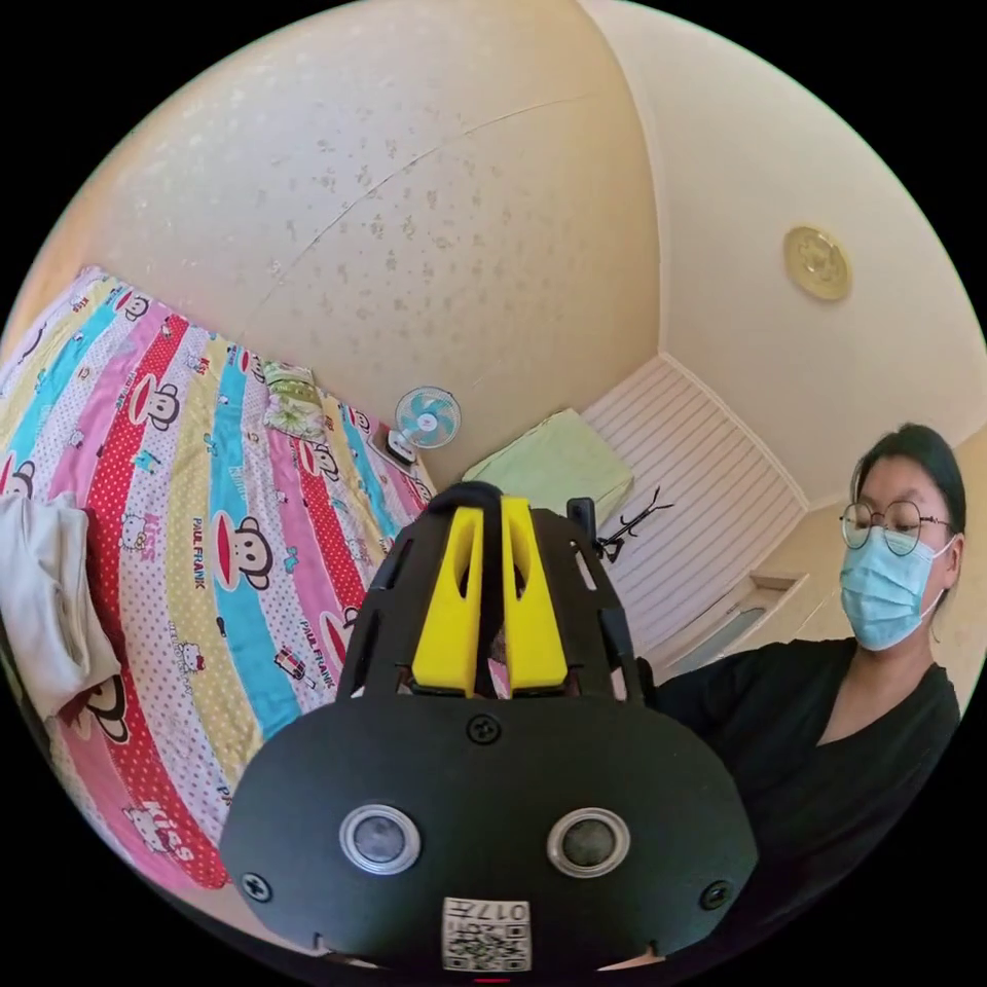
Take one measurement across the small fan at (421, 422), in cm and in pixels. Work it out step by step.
Actual size ≈ 37.9 cm
Edges: (407, 393), (433, 448)
Size in pixels = √((433 − 407)² + (448 − 393)²) = 61 px
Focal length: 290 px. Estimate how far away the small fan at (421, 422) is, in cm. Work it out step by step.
Distance = focal length × actual size ÷ size in pixels = 290 × 37.9 ÷ 61 = 180.2 cm
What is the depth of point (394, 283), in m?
1.20
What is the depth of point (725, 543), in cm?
231.5
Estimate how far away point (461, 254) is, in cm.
123.1
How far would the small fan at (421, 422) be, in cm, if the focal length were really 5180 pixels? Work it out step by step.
Distance = focal length × actual size ÷ size in pixels = 5180 × 37.9 ÷ 61 = 3218.4 cm
